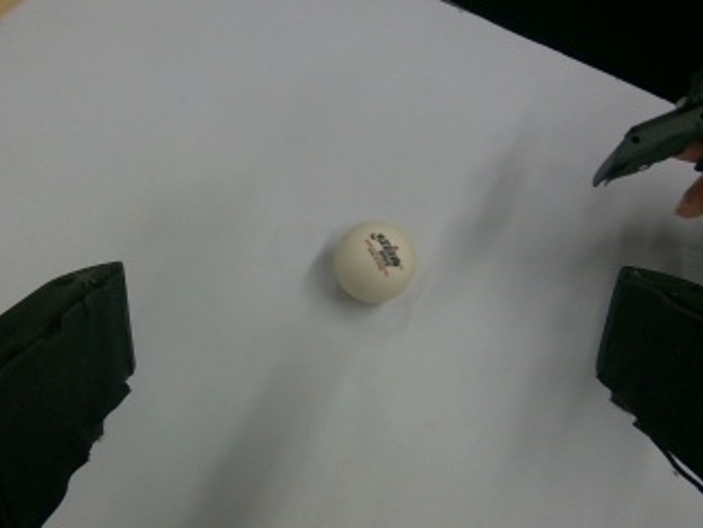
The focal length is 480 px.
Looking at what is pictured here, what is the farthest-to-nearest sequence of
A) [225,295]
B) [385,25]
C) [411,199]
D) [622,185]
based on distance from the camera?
[385,25] → [622,185] → [411,199] → [225,295]

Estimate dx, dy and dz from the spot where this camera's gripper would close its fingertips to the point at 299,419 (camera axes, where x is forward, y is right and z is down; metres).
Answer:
(0.103, -0.026, 0.063)

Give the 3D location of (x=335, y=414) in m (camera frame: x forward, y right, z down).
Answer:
(0.221, -0.008, 0.070)

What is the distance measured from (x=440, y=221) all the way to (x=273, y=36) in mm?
173

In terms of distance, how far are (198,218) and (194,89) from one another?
0.09 m

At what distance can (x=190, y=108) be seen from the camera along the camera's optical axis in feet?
0.93

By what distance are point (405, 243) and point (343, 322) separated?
5.2cm

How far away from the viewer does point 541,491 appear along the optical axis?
0.737ft

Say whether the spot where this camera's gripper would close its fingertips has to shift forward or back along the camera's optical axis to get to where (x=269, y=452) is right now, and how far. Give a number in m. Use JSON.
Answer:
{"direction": "forward", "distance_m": 0.094}

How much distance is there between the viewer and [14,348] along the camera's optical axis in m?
0.06

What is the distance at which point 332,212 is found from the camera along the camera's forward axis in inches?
10.62

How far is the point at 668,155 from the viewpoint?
0.20m

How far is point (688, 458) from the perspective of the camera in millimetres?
75

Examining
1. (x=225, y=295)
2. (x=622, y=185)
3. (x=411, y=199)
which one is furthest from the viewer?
(x=622, y=185)

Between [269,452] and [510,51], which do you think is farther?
[510,51]

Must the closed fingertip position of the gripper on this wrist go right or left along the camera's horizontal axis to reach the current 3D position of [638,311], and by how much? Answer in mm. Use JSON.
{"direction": "right", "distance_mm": 45}

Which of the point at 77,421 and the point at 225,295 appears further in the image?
the point at 225,295

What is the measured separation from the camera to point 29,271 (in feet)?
0.73

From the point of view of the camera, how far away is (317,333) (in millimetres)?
237

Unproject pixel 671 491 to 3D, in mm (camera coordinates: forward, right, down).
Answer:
(237, 152, 109)

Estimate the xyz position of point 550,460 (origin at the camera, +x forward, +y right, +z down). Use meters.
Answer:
(0.232, 0.094, 0.093)

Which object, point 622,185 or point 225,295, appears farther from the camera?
point 622,185

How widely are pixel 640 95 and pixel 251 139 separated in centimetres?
28.6

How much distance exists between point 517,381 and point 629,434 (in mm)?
60

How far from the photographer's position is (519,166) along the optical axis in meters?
0.31

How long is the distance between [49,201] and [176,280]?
0.08m

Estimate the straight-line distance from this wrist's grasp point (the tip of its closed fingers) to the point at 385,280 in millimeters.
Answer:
107
